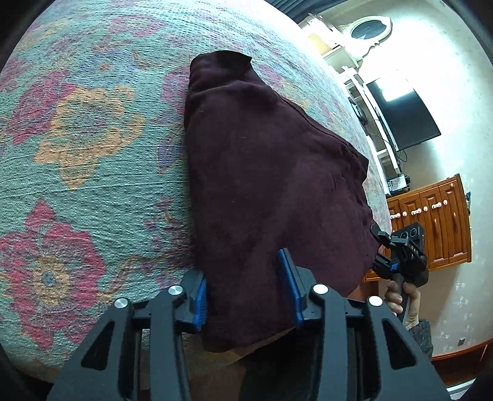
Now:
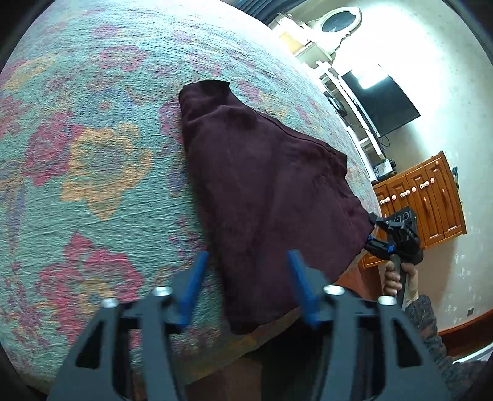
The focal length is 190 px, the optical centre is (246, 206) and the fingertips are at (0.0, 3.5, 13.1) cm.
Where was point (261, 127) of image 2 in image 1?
[281, 112]
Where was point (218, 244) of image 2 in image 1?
[205, 239]
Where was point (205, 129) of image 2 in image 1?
[213, 102]
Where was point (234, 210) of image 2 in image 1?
[233, 200]
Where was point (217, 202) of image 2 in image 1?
[213, 188]
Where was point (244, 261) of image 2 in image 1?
[235, 262]
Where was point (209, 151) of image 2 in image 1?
[213, 127]
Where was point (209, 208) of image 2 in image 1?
[201, 193]
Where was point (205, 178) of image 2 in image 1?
[203, 157]
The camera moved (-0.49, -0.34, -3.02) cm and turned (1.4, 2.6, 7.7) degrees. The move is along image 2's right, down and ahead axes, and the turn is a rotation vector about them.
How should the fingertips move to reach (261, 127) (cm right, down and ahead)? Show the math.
Same point in image 1: (281, 112)
Lens distortion: too large to triangulate
Depth: about 20.6 cm
Right of the camera: about 1.6 cm
Down from the camera: about -9.2 cm
Offset = (right, down, depth) - fingertips = (1.6, -9.2, 20.6) - (0.0, 3.5, 13.1) = (1.6, -12.7, 7.5) cm
If I closed now, would that point be between the fingertips? no
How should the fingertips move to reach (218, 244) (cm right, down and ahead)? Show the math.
Same point in image 1: (205, 239)
Lens distortion: small
Without the rotation = (205, 239) rotated by (-1.4, -2.6, -7.7) degrees = (201, 250)
Shift in x = 201 - 218 = -17 px
Pixels from centre = 201 - 246 = -45 px
Depth = (focal length * move right - pixels from centre * move ahead) / shift = (190 * (-0.49) - (-45) * (-3.02)) / (-17) = (-93.1 - 135.9) / (-17) = -229 / (-17) = 13.5 cm
Right of the camera = (x - centre x) * depth / focal length = (218 - 246) * 13.5 / 190 = -2.0 cm
Down from the camera = (y - centre y) * depth / focal length = (244 - 206) * 13.5 / 190 = 2.7 cm
Offset = (right, down, depth) - fingertips = (-2.0, 2.7, 13.5) - (0.0, 3.5, 13.1) = (-2.0, -0.8, 0.4) cm
If I closed now, would that point be between the fingertips? maybe
